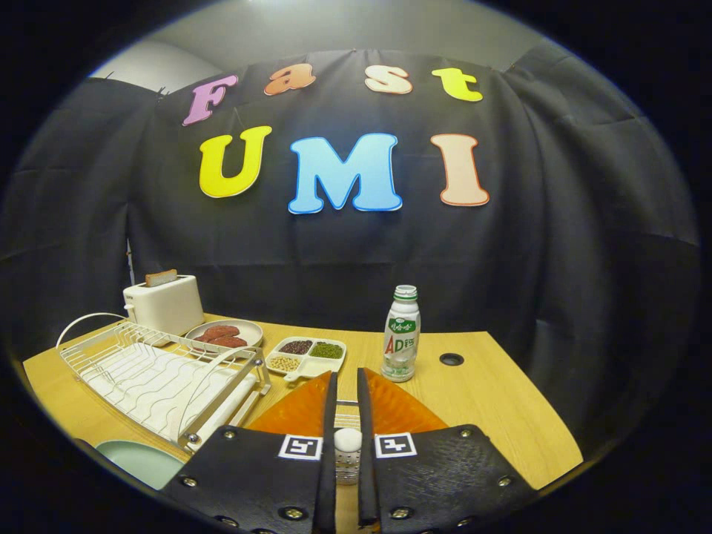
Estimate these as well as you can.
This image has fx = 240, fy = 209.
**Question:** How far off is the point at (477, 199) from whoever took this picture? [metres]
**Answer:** 0.656 m, roughly.

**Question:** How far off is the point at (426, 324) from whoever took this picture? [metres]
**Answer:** 0.718 m, roughly.

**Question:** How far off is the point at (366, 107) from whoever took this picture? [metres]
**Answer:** 0.653 m, roughly.

